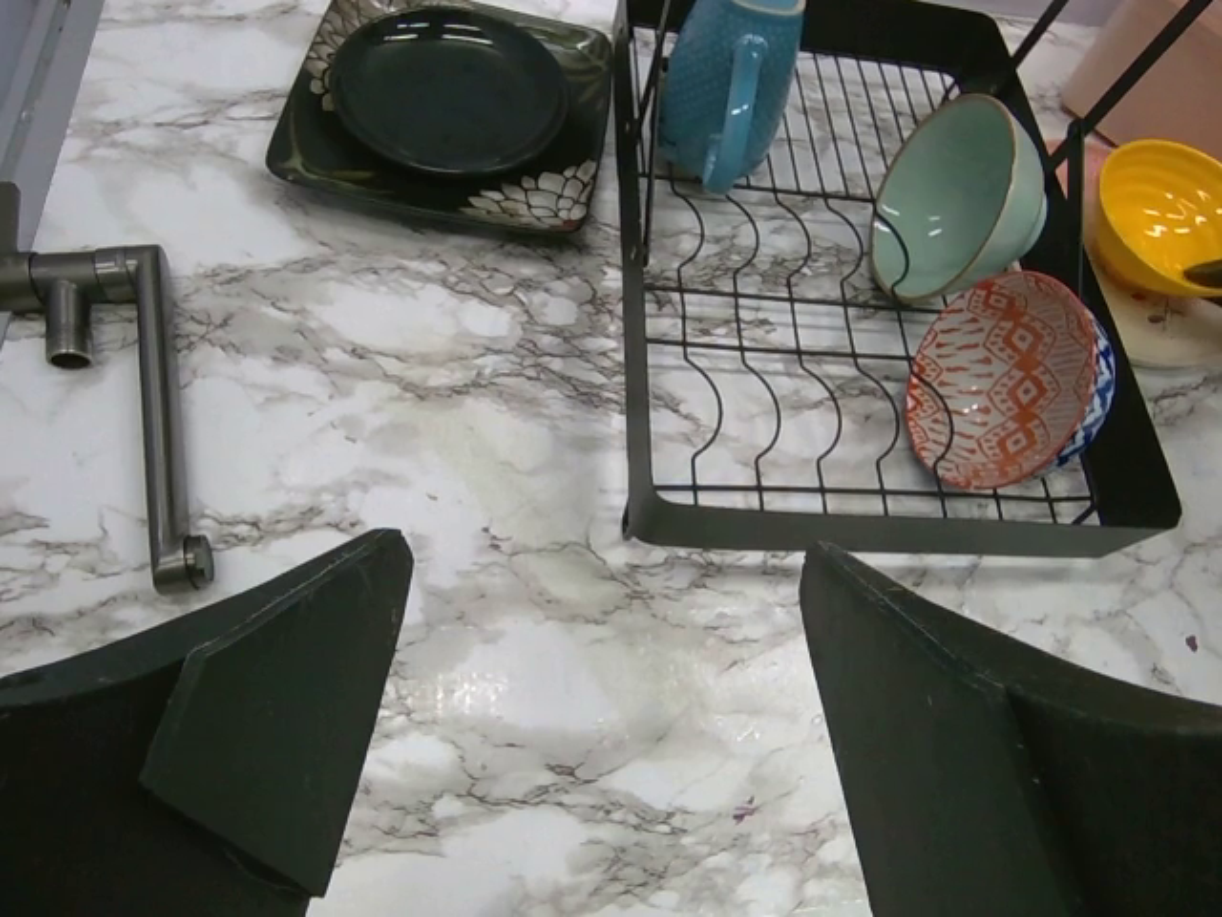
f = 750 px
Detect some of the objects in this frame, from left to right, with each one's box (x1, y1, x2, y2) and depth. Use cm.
1. dark gray faucet: [0, 181, 214, 592], 38.0 cm
2. black floral square plate: [265, 0, 611, 235], 44.9 cm
3. dark green round plate: [330, 8, 567, 176], 47.9 cm
4. black metal dish rack: [615, 0, 1209, 556], 46.0 cm
5. blue mug: [659, 0, 806, 193], 41.6 cm
6. light green bowl: [871, 94, 1046, 302], 45.6 cm
7. orange patterned bowl: [907, 271, 1096, 489], 43.4 cm
8. blue patterned bowl: [1050, 313, 1117, 468], 35.0 cm
9. pink container: [1062, 0, 1222, 159], 55.7 cm
10. yellow bowl: [1092, 139, 1222, 296], 52.6 cm

